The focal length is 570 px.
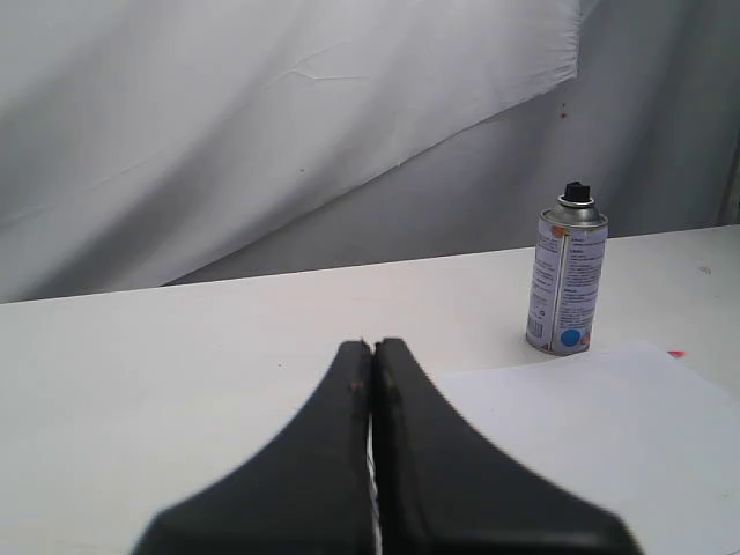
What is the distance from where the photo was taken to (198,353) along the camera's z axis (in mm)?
556

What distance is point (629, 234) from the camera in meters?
1.263

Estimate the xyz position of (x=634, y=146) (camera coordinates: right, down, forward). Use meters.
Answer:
(0.546, -0.216, 1.175)

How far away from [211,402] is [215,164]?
20.60 inches

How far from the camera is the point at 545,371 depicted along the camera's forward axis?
52.1 cm

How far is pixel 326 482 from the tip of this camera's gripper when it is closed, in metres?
0.055

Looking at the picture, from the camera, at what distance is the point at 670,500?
1.242 ft

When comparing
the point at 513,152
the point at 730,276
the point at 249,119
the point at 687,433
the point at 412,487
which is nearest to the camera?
the point at 412,487

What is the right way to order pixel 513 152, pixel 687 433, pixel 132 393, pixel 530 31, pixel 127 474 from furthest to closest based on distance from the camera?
pixel 513 152 > pixel 530 31 > pixel 132 393 > pixel 687 433 > pixel 127 474

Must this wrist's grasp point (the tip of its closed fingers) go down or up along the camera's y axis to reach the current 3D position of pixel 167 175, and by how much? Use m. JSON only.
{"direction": "up", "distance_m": 0.152}

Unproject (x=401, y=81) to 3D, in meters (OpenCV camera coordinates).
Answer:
(0.058, -0.290, 0.970)

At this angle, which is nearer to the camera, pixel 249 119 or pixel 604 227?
pixel 604 227

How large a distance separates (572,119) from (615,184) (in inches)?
7.40

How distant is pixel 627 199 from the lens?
122.4 centimetres

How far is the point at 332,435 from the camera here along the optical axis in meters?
0.079

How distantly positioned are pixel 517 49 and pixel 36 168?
79.9cm

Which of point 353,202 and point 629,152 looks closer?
point 353,202

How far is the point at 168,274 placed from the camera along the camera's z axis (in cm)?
96.2

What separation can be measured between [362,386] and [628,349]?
534mm

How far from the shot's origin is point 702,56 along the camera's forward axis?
3.719 feet

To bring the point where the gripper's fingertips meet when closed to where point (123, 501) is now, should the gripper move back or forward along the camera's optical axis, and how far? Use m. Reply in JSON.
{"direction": "forward", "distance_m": 0.264}

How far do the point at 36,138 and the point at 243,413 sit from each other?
59.1cm

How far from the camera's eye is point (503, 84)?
103.1 centimetres

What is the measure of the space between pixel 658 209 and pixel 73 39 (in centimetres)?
116.2

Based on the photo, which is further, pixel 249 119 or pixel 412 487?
pixel 249 119

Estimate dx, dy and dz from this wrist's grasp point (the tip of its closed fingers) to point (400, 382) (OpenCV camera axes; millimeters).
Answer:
(4, -10, -23)

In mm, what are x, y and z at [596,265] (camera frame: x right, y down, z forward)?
(202, 12, 506)
